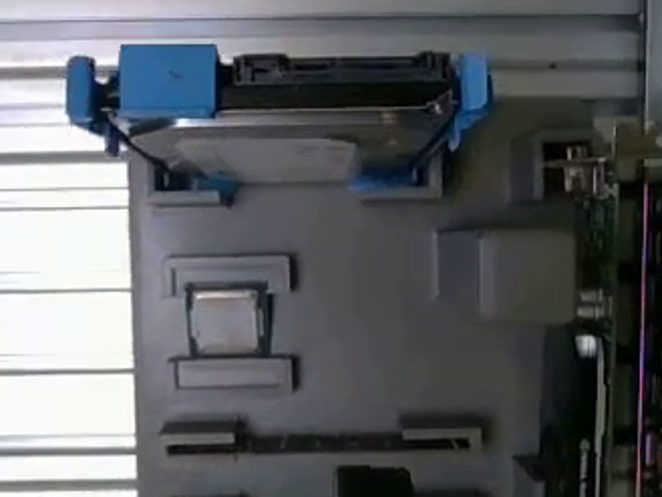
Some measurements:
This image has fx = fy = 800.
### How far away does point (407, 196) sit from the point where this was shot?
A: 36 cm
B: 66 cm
A

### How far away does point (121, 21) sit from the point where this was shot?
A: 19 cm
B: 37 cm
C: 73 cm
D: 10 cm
B

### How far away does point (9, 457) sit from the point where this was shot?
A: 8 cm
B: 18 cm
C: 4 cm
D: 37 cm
D

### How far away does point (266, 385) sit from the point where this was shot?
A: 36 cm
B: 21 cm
A

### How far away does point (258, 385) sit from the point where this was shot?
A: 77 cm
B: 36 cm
B

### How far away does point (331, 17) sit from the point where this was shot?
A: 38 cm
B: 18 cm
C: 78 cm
A

